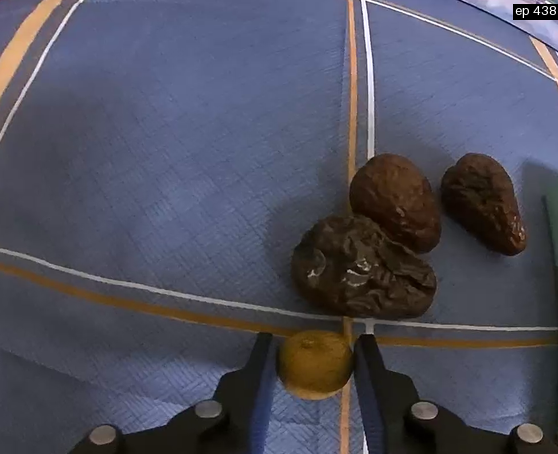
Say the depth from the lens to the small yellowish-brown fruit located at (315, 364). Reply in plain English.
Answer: The depth of the small yellowish-brown fruit located at (315, 364) is 4.2 inches.
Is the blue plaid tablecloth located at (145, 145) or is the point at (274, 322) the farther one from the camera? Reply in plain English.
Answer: From the camera's viewpoint, the farther of the blue plaid tablecloth located at (145, 145) and the point at (274, 322) is the blue plaid tablecloth located at (145, 145).
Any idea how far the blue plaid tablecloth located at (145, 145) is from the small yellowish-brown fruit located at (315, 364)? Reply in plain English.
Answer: Taking depth into account, the blue plaid tablecloth located at (145, 145) and the small yellowish-brown fruit located at (315, 364) are 4.7 inches apart.
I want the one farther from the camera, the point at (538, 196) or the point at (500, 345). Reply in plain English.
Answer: Between the point at (538, 196) and the point at (500, 345), the more distant from the lens is the point at (538, 196).
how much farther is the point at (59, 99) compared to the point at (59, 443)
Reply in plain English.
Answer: Behind the point at (59, 443), at a greater camera distance, sits the point at (59, 99), by 2.2 inches.
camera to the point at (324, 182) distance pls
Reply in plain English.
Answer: Relative to the camera, the point at (324, 182) sits at a depth of 6.2 inches.
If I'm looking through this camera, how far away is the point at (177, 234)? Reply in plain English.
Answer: The point at (177, 234) lies at roughly 5.5 inches from the camera.
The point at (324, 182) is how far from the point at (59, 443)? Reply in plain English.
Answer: A straight line from the point at (59, 443) to the point at (324, 182) would be 6.4 inches long.
